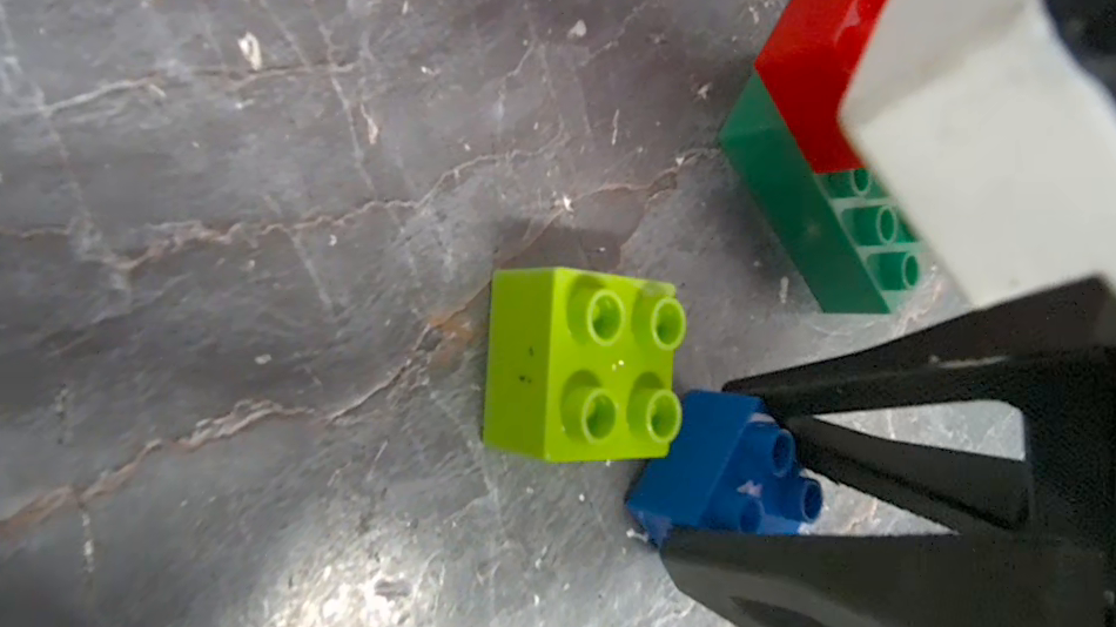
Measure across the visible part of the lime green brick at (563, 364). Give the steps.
Actual span ~ 3.6 cm
Edges: (486, 361), (672, 370)
Apparent span = sqrt((672 - 486)**2 + (370 - 361)**2) = 186 px
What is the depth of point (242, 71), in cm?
12.3
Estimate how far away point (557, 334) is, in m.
0.137
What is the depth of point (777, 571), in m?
0.137
